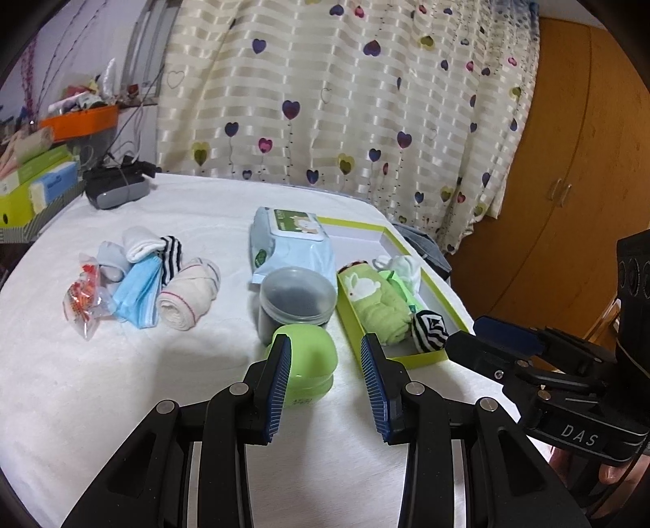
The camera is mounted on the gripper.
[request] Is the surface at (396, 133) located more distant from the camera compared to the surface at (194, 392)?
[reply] Yes
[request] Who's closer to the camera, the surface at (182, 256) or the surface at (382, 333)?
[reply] Pretty sure it's the surface at (382, 333).
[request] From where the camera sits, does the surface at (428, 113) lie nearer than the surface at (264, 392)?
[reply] No
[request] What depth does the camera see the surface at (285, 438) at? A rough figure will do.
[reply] It's roughly 167 millimeters from the lens.
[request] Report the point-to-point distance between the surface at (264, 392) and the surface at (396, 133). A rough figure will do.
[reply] That's roughly 955 millimeters.
